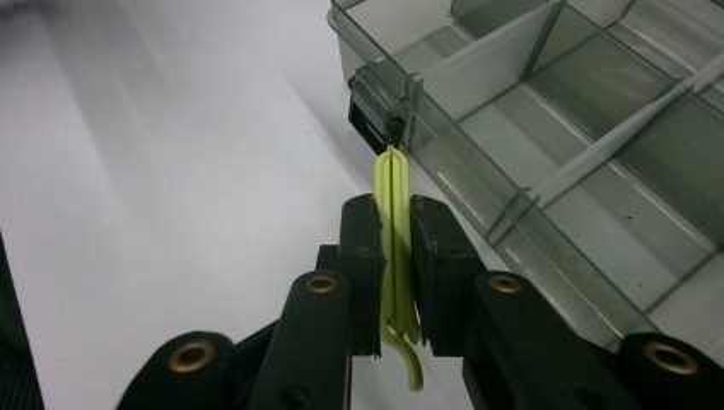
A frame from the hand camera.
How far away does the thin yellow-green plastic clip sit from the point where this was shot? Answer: ~9.3 cm.
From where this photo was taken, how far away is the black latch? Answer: ~12.9 cm.
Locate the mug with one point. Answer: I don't see any mug in this image.
